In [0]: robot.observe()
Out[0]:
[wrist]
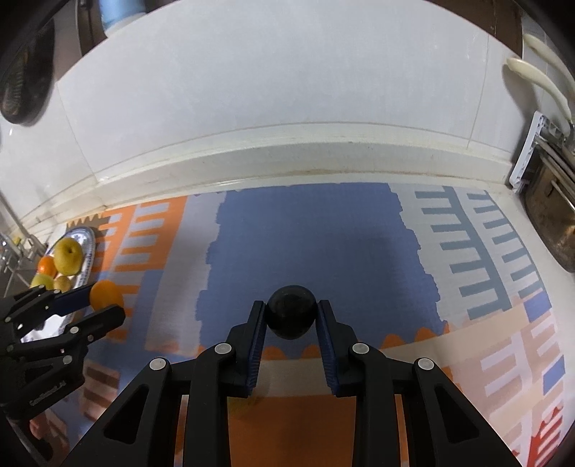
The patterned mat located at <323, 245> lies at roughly 18.9 centimetres from the camera.
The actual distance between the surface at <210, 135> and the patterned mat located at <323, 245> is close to 18.4 centimetres.
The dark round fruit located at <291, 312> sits 10.3 centimetres from the camera.
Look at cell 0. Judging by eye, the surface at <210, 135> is 22.7 centimetres from the camera.
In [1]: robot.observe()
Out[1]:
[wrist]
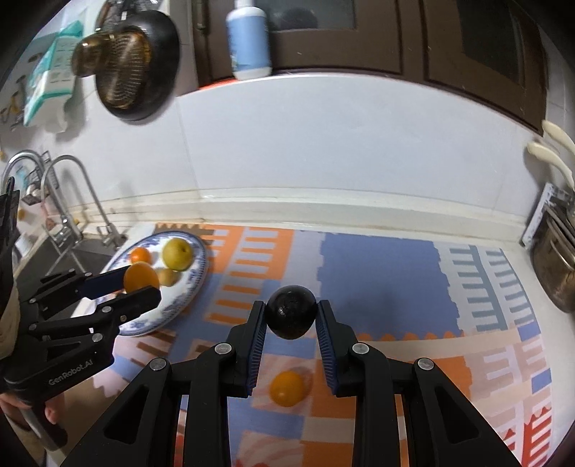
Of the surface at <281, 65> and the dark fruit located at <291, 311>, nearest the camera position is the dark fruit located at <291, 311>.
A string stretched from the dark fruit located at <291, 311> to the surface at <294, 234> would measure 25.1 centimetres.
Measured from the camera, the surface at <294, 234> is 35.3 centimetres away.
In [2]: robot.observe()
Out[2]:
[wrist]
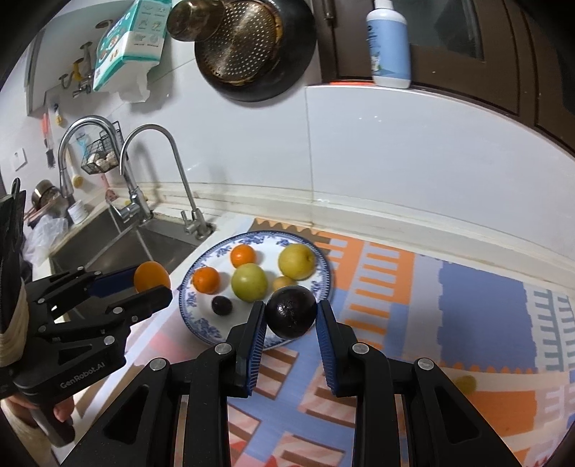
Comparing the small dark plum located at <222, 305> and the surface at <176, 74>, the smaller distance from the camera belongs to the small dark plum located at <222, 305>.
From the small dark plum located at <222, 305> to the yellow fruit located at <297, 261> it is 10.9 centimetres.
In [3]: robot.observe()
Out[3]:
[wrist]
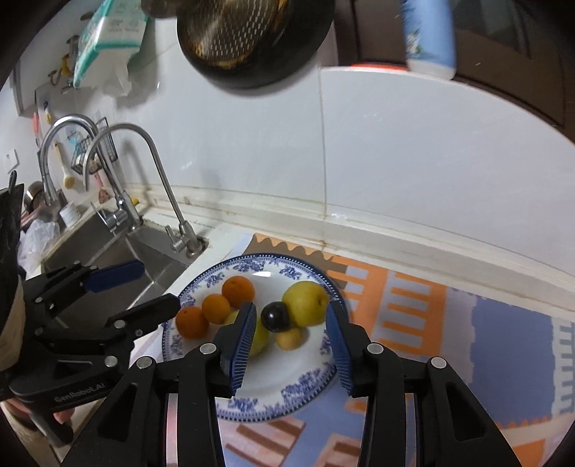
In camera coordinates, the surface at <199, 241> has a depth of 38.3 centimetres.
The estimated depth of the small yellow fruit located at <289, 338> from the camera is 20.2 centimetres.
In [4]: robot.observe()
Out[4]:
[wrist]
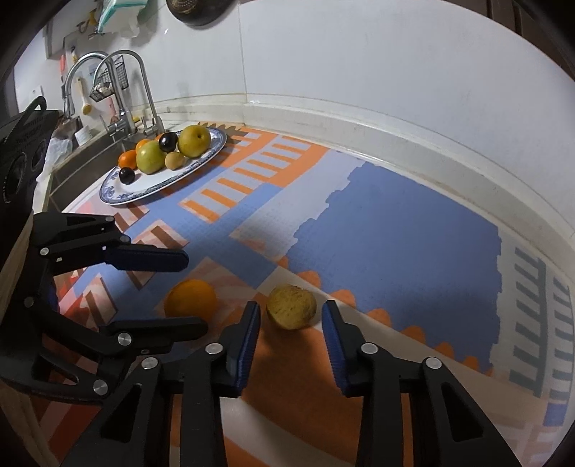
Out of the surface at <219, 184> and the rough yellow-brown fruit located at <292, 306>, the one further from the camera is the surface at <219, 184>.
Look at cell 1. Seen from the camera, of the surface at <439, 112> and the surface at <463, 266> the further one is the surface at <463, 266>.
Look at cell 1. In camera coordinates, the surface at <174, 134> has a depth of 31.4 centimetres.
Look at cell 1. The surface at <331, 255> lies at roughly 31.6 centimetres from the camera.
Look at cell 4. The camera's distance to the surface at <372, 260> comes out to 16.0 centimetres.
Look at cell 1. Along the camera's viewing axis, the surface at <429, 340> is 20.1 centimetres out.
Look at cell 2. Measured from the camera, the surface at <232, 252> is 32.1 centimetres away.
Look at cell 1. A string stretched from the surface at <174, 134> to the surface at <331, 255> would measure 33.8 centimetres.
